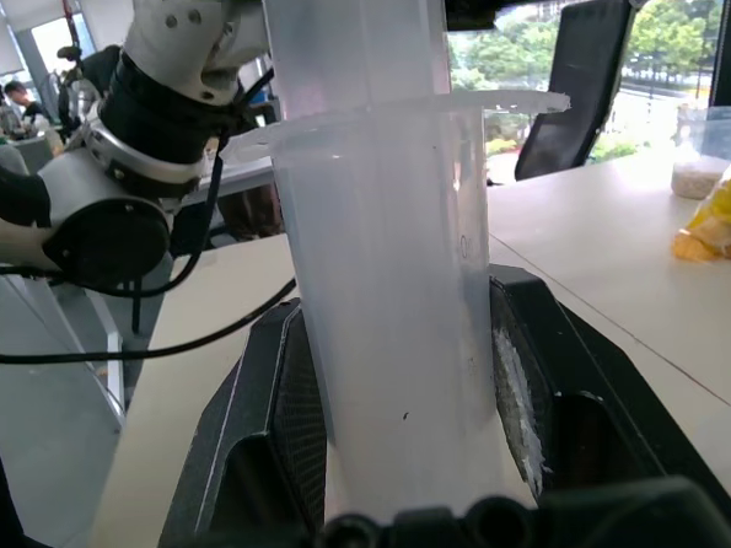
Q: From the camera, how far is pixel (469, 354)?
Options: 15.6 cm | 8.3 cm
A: 8.3 cm
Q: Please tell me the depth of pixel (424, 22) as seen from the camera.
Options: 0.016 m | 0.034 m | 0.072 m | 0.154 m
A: 0.072 m
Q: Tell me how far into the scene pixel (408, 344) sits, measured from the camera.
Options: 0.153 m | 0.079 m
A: 0.079 m
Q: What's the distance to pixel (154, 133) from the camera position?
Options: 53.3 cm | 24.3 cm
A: 24.3 cm
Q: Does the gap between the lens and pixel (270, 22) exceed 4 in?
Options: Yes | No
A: No
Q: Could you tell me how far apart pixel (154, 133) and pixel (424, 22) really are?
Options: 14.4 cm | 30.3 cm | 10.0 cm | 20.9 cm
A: 20.9 cm
